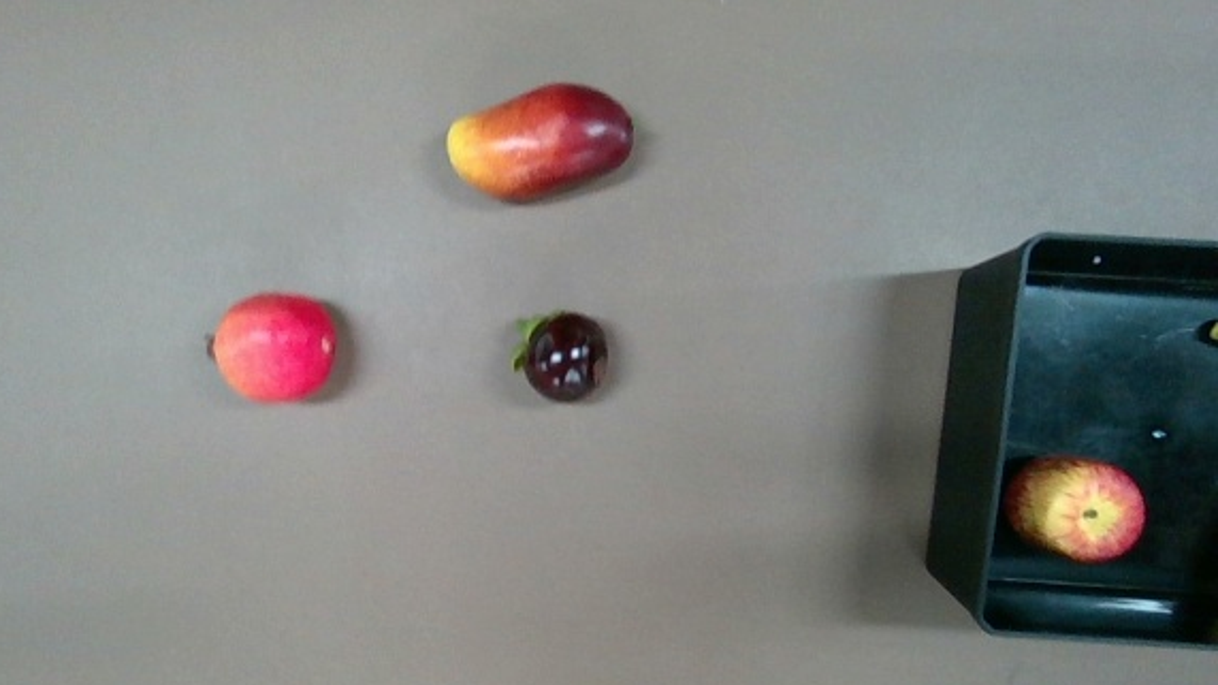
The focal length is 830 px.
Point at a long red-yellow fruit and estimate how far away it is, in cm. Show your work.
Location: (562, 133)
Edges: (460, 174), (623, 111)
Size in the image = √((623 − 460)² + (174 − 111)²) = 175 px
Physical size ≈ 11.3 cm
Distance = focal length × physical size / size in the image = 830 × 11.3 / 175 = 53.6 cm
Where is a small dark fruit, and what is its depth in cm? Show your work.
Location: (562, 355)
Edges: (515, 356), (606, 356)
Size in the image = 606 − 515 = 91 px
Physical size ≈ 6.2 cm
Distance = focal length × physical size / size in the image = 830 × 6.2 / 91 = 56.5 cm
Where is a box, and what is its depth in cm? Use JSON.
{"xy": [1082, 355], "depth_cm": 57.7}
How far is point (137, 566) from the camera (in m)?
0.631
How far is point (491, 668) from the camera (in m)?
0.628
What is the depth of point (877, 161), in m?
0.568
